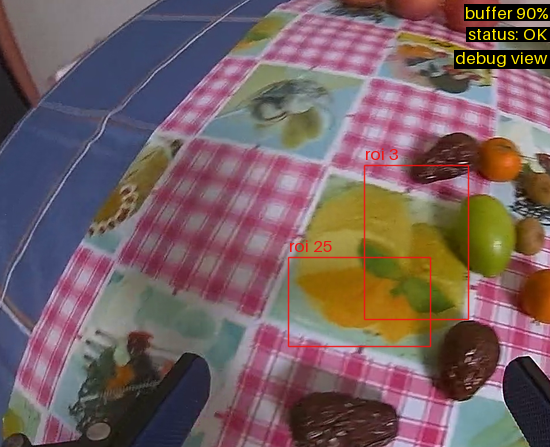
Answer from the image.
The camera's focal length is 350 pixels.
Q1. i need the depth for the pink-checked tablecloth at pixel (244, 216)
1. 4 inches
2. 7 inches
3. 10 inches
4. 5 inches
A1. 3.

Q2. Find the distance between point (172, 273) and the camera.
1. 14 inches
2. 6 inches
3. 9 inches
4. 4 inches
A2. 3.

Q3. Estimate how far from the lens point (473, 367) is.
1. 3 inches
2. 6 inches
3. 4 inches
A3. 2.

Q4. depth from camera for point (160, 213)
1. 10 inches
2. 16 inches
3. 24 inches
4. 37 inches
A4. 1.

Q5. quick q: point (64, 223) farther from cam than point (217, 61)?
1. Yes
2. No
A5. 2.

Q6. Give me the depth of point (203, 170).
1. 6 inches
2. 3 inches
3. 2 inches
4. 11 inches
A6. 4.

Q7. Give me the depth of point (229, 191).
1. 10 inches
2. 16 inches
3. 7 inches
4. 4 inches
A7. 1.

